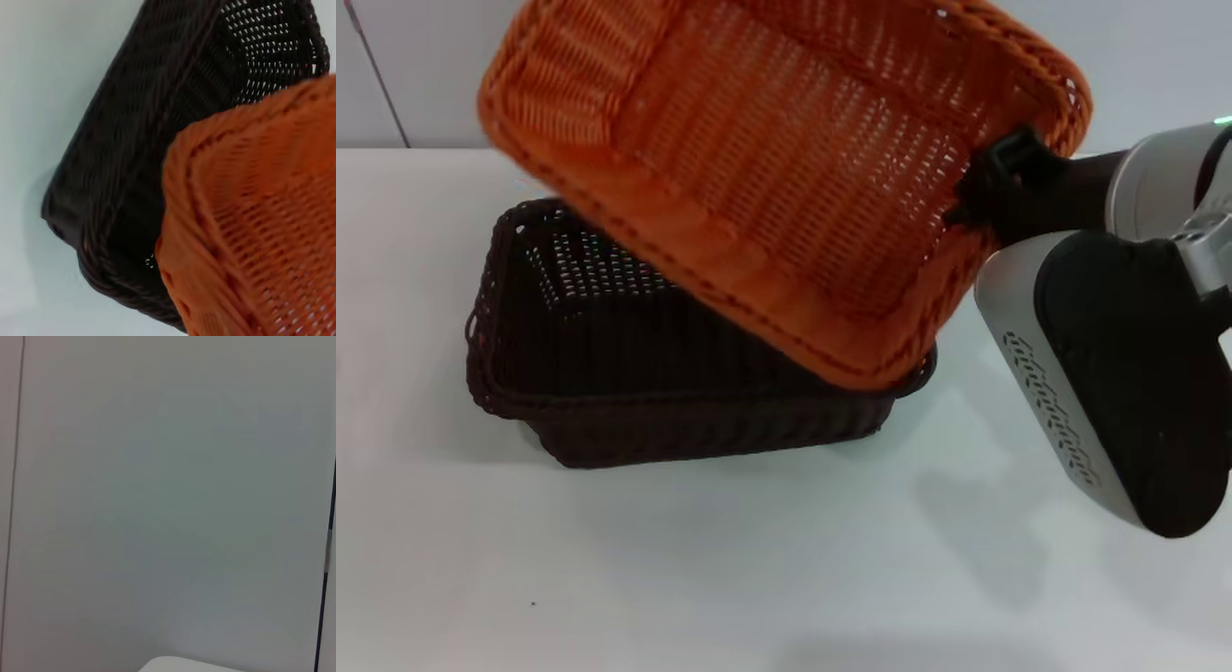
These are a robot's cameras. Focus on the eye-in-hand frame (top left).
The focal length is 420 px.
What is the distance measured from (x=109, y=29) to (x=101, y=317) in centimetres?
25.1

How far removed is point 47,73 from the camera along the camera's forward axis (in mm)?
307

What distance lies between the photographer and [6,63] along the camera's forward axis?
28.4 centimetres

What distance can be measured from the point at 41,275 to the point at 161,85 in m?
0.18

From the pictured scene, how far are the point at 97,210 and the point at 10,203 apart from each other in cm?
9.1

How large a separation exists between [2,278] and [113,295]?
0.10 metres

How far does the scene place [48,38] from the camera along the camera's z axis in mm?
304

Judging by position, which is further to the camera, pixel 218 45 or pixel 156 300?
pixel 218 45

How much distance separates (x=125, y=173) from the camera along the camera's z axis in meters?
0.25

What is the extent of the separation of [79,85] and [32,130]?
0.173 ft

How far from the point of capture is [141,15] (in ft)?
1.15

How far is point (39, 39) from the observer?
0.30 meters

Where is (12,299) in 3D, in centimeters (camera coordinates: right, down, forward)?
(-11.6, 9.8, 31.6)

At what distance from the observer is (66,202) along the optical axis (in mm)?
288

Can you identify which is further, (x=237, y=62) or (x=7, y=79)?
(x=237, y=62)

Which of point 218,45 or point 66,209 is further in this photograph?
point 218,45

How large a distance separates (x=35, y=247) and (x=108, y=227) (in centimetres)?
10.4

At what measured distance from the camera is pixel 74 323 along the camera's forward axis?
0.36 metres

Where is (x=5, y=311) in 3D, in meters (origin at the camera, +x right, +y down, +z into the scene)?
(-0.121, 0.106, 0.313)

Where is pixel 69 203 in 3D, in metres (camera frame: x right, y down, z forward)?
(-0.067, 0.024, 0.286)

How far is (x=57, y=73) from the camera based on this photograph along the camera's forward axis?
0.31 metres
